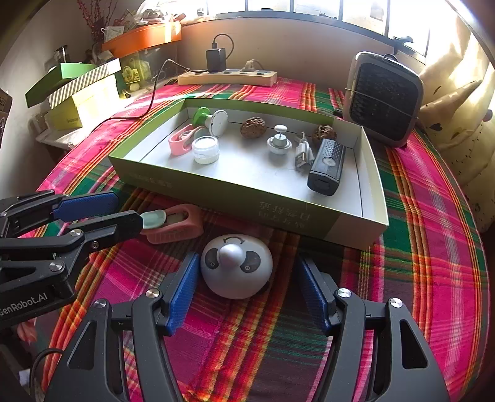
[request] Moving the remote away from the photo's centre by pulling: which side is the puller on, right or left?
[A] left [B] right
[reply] [B] right
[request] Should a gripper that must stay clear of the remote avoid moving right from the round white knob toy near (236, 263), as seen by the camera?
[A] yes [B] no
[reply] [A] yes
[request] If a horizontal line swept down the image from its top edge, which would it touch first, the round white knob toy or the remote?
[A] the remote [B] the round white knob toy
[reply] [A] the remote
